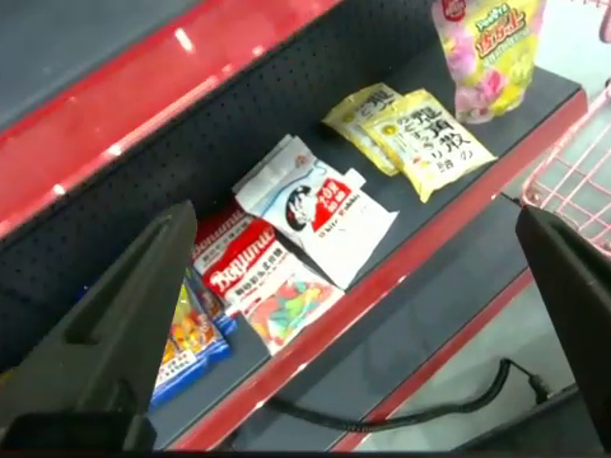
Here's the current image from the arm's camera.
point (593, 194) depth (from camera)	42 in
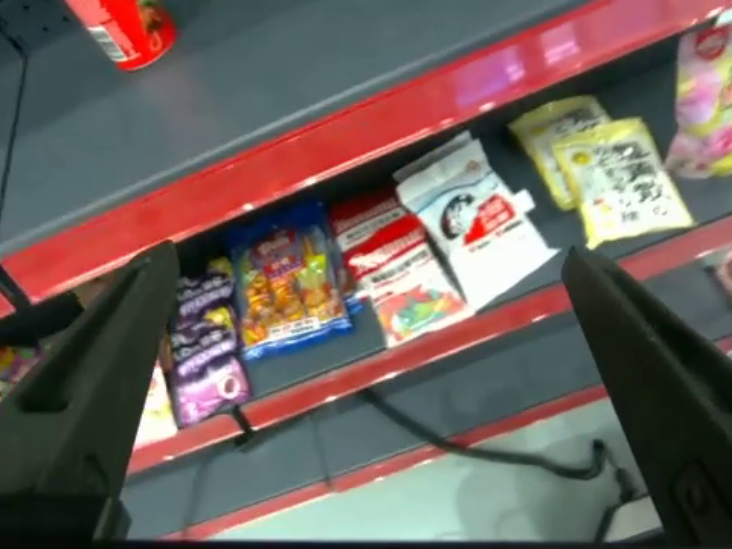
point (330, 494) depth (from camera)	42 in
